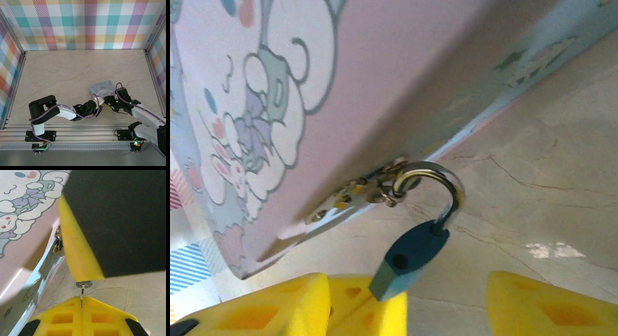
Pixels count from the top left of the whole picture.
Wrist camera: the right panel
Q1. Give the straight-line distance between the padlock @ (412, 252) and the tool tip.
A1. 12 millimetres in a straight line.

